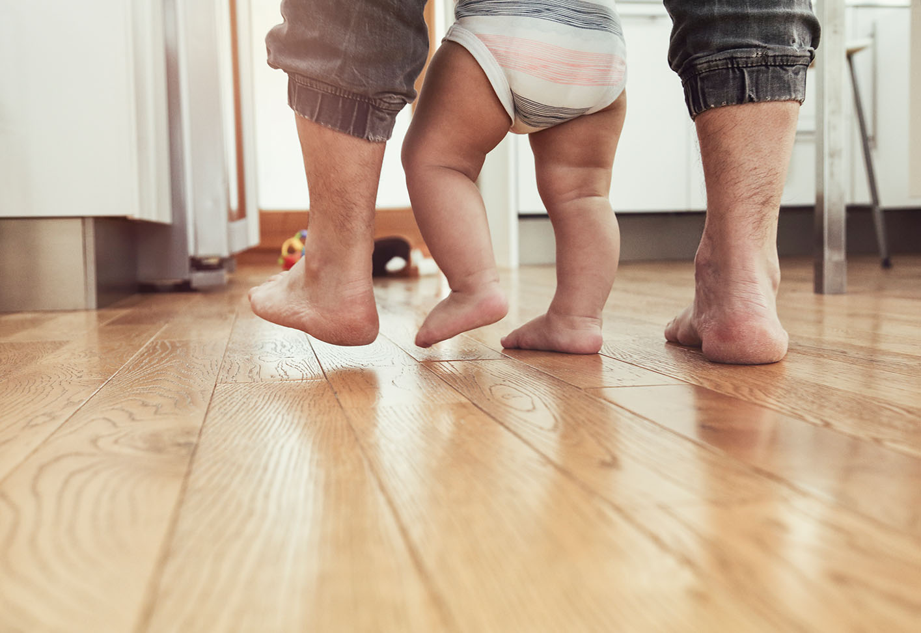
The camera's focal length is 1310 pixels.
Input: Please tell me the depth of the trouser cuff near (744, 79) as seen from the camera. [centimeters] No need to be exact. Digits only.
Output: 144
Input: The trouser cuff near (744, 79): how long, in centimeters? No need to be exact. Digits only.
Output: 13
